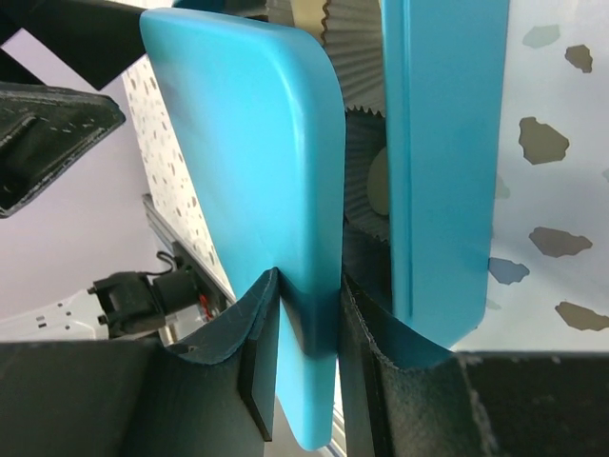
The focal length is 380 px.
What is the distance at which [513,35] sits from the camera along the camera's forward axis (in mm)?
131

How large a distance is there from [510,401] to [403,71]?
10.0 centimetres

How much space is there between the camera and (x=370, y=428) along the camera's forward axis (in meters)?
0.064

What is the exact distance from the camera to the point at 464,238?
0.150 metres

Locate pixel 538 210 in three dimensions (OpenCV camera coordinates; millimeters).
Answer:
(88, -9, 144)

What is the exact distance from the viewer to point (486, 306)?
6.96 inches

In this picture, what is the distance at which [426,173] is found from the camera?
0.125 metres

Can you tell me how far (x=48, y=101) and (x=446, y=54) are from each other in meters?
0.160

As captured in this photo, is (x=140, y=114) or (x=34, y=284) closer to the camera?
(x=140, y=114)

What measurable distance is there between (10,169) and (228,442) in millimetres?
190

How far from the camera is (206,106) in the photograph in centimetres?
15.2

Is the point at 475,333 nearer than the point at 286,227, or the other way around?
the point at 286,227

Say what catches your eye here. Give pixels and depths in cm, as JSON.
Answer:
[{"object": "lid", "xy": [256, 143], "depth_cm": 11.6}, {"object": "base wall", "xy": [442, 143], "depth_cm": 12.5}]

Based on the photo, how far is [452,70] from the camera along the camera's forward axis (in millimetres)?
117

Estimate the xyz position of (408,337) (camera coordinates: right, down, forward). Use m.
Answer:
(0.021, 0.022, 0.081)

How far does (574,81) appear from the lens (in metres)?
0.121

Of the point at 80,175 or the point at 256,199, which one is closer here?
the point at 256,199

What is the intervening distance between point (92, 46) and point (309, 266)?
0.222m
